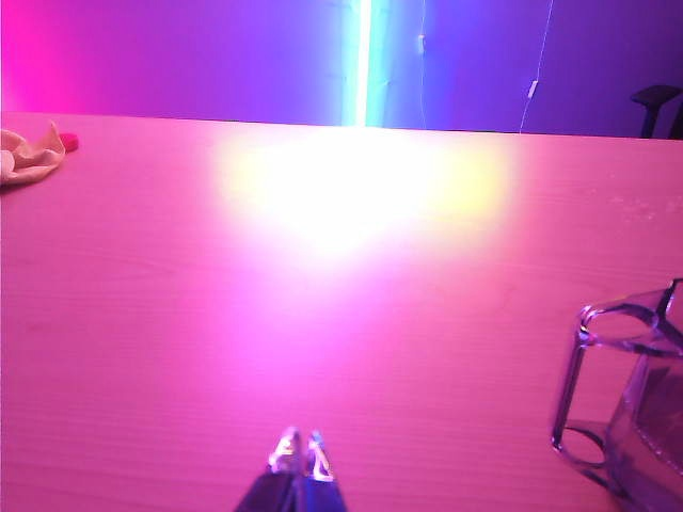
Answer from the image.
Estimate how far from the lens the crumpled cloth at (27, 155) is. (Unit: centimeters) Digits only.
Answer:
53.1
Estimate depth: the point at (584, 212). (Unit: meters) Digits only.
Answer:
0.482
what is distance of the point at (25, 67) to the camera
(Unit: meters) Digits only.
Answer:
1.797
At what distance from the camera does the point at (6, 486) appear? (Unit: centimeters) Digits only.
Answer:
22.8
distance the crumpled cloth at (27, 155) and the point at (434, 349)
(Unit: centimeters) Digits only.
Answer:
49.3
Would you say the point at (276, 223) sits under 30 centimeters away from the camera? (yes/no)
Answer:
no
